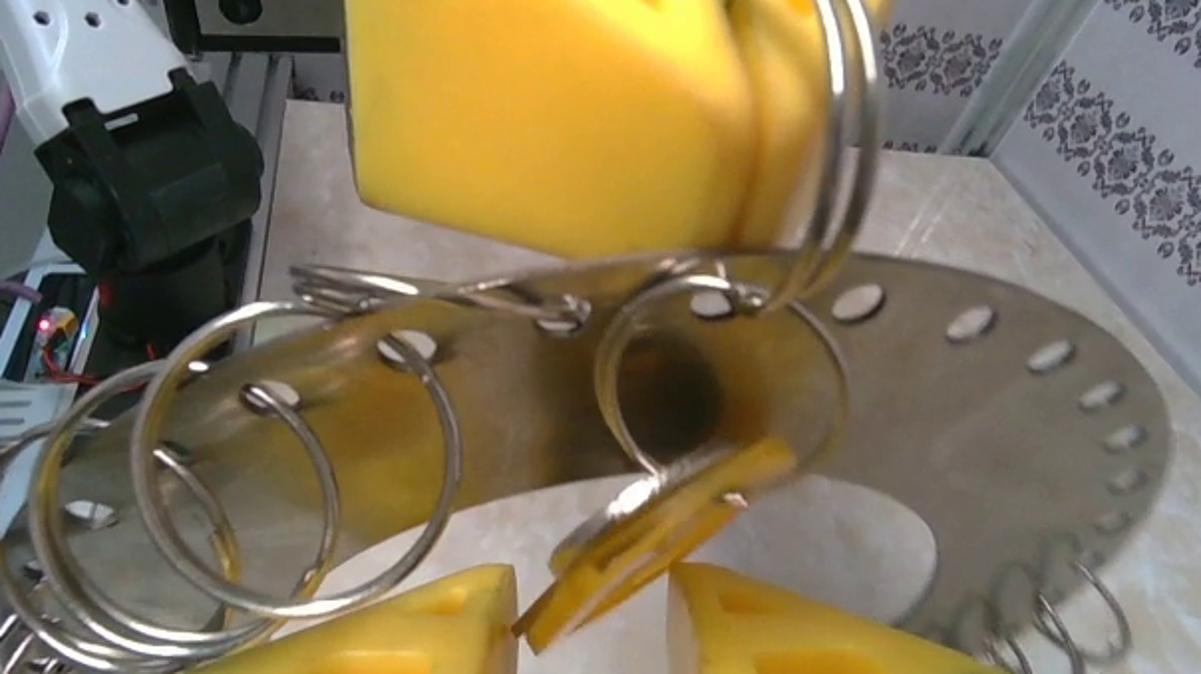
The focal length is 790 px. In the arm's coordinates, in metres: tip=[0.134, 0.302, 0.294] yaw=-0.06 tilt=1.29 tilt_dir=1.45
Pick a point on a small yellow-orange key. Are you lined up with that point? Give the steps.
Small yellow-orange key: at (651, 547)
Where the gripper would land, going straight down: (596, 602)
Offset right in the image ≈ 0.004 m
Offset up in the image ≈ 0.002 m
Image right, in the arm's axes = (cos(yaw), sin(yaw)) = (cos(-0.06), sin(-0.06)) = (0.998, -0.060)
Image up, in the arm's axes = (-sin(yaw), cos(yaw)) = (0.060, 0.998)
Move = offset right · image right + offset up · image up = 0.004 · (0.998, -0.060) + 0.002 · (0.060, 0.998) = (0.004, 0.002) m
Target = tip + move = (0.134, 0.302) + (0.004, 0.002) = (0.138, 0.304) m
Distance to move = √(0.004² + 0.002²) = 0.004 m
Lined up (within 0.02 m)? 0.004 < 0.02, so yes
